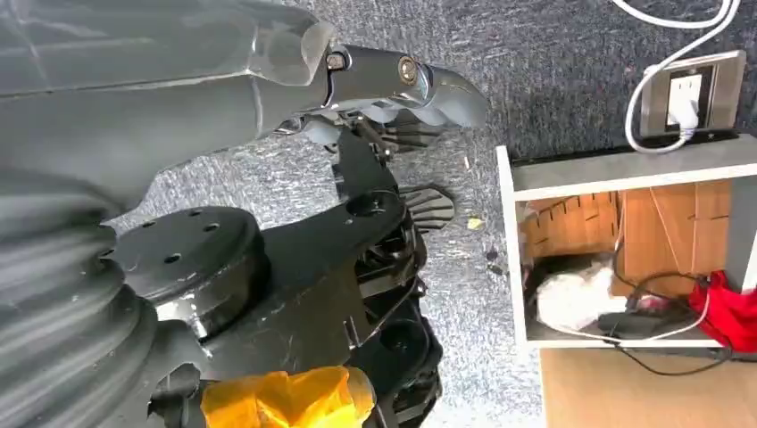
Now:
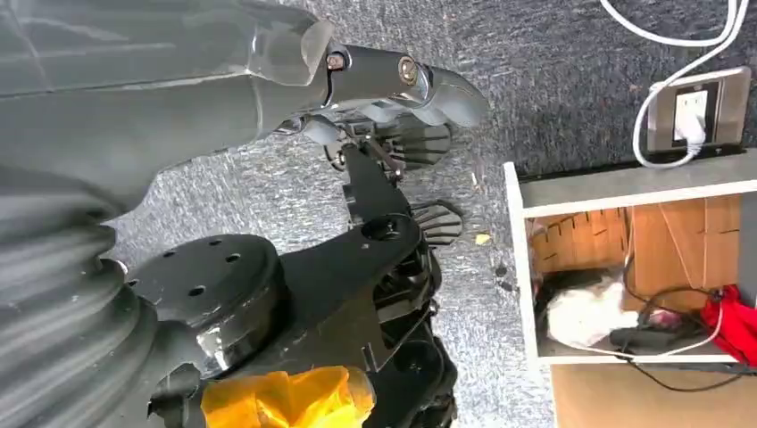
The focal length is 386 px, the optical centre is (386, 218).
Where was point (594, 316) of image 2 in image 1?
[583, 300]
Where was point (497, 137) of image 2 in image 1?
[490, 120]
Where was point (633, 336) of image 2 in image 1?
[621, 321]
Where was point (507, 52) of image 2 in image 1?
[501, 32]
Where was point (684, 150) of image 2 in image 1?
[676, 135]
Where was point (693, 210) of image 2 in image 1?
[684, 195]
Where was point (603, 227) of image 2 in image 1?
[595, 212]
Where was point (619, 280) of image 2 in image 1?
[609, 265]
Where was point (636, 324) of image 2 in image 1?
[624, 308]
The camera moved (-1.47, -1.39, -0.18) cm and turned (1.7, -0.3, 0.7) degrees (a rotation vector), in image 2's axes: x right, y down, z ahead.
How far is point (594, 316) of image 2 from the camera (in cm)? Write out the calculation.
Match in image 1: (583, 300)
Lens distortion: small
Corrected for the turn = (583, 300) rotated by (-1.7, 0.3, -0.7) degrees = (588, 310)
Disparity in x = 588 - 594 = -6 px, too small to triangulate
Depth ~ 85.3 cm
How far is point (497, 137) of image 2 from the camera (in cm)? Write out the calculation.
Match in image 1: (490, 120)
Lens distortion: small
Corrected for the turn = (490, 120) rotated by (-1.7, 0.3, -0.7) degrees = (490, 131)
Disparity in x = 490 - 497 = -7 px, too small to triangulate
Depth ~ 83.5 cm
